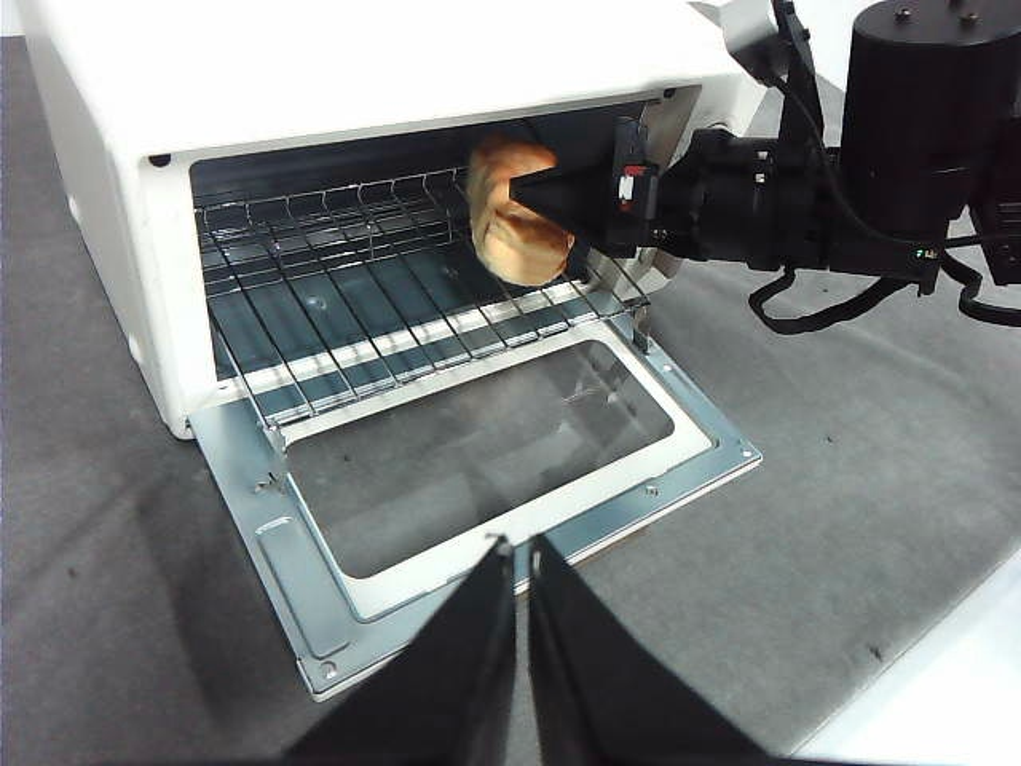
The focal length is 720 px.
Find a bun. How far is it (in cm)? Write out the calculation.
Position in the image: (506, 224)
Edges: (499, 136), (534, 287)
Span in the image = sqrt((534 - 499)^2 + (287 - 136)^2) = 155 px
Real span: about 8.8 cm
Depth = focal length * real span / span in the image = 720 * 8.8 / 155 = 40.9 cm
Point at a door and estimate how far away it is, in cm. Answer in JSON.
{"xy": [477, 477], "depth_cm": 43.7}
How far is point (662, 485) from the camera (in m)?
0.410
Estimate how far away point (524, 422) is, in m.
0.474
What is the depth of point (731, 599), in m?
0.424
